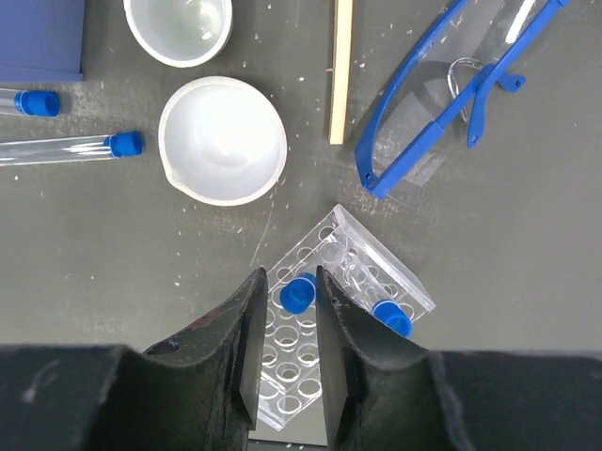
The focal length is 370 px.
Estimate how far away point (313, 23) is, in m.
0.19
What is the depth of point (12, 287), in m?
0.24
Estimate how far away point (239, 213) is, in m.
0.23
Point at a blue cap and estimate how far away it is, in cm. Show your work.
Pixel: (30, 102)
Opposite edges: (37, 91), (37, 116)
Apparent size = 116 - 91 = 25 px
Real size ~ 1.2 cm
Distance = focal length * real size / apparent size = 370 * 1.2 / 25 = 17.8 cm
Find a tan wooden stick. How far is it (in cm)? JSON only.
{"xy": [340, 112], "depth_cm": 19.3}
